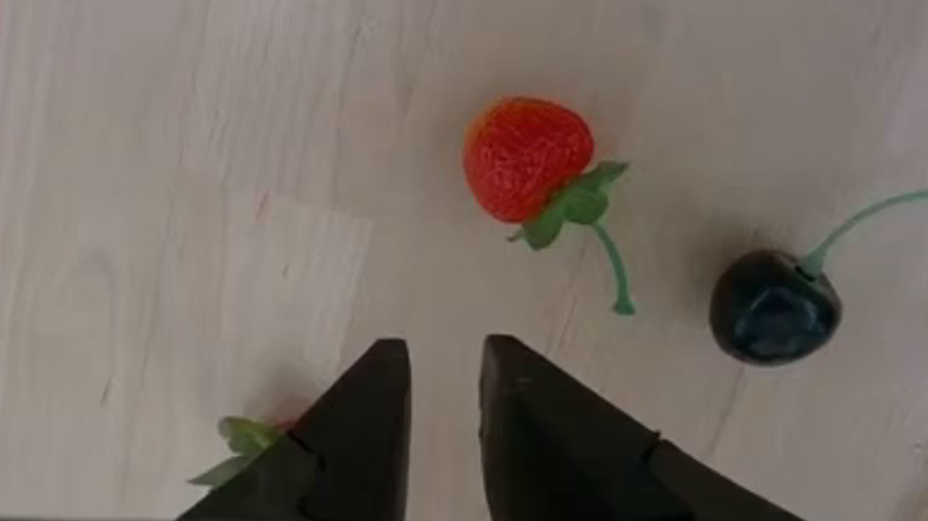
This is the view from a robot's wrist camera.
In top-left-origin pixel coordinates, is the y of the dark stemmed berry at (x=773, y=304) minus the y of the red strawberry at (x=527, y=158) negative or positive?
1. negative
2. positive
2.
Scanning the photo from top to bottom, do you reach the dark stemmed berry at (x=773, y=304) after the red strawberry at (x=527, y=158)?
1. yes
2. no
1.
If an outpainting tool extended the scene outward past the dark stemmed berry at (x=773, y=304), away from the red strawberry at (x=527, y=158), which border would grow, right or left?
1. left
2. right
2.
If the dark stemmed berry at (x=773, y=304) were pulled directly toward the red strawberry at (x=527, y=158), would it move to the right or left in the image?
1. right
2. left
2.
